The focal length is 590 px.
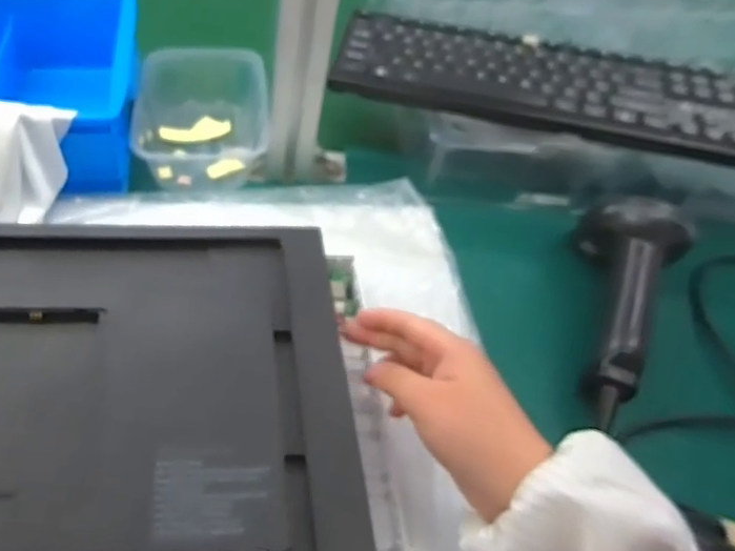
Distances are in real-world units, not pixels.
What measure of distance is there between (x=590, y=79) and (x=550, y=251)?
0.15 metres

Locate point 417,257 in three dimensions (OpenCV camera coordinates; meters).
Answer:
(0.034, -0.014, 0.477)

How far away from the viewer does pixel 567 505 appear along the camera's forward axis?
262 mm

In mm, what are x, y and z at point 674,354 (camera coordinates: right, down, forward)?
(223, 60, 511)

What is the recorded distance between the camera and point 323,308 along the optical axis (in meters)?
0.37

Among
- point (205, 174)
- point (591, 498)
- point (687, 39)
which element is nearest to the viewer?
point (591, 498)

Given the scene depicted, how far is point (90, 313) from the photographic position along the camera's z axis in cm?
32.9

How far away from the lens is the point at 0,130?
395 millimetres

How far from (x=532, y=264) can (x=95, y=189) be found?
37.5 cm

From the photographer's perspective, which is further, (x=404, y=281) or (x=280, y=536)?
(x=404, y=281)

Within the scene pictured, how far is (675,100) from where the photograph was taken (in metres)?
0.57

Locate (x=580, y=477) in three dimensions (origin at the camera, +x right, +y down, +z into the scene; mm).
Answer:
(83, 83, 269)

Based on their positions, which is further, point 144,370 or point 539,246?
point 539,246

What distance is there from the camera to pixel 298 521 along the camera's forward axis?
284mm

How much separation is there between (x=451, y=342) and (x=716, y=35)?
2.162ft

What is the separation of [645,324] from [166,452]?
0.33 m

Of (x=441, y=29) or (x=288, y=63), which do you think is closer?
(x=288, y=63)

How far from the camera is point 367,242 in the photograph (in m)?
0.47

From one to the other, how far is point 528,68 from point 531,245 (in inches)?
6.05

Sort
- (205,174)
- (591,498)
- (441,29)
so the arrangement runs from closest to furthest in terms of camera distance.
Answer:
(591,498)
(205,174)
(441,29)

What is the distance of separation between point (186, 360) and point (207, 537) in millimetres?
98

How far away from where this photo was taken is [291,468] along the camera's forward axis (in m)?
0.30

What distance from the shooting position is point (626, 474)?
28.2cm
